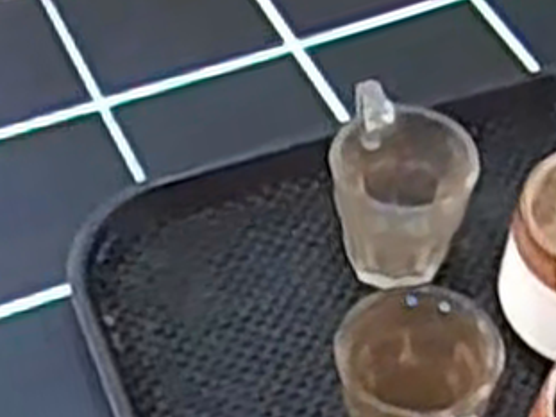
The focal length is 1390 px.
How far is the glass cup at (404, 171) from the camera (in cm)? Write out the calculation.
Edge pixels: (432, 108), (357, 279)
Real span ≈ 7.8 cm
Apparent span = √((432 − 357)² + (279 − 108)²) = 187 px
Depth = focal length × real span ÷ apparent span = 1390 × 7.8 ÷ 187 = 58.0 cm
